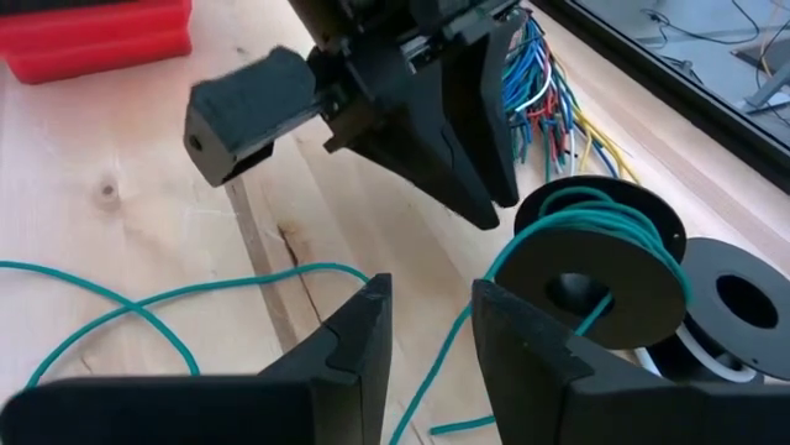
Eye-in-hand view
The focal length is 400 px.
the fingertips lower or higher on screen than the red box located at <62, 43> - lower
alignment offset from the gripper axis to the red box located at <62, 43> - 19.3 cm to the left, 7.2 cm up
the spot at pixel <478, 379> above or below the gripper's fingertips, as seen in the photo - below
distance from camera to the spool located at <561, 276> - 15.7 cm
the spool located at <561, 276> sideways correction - 5.4 cm to the right
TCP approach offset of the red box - 14.0 cm
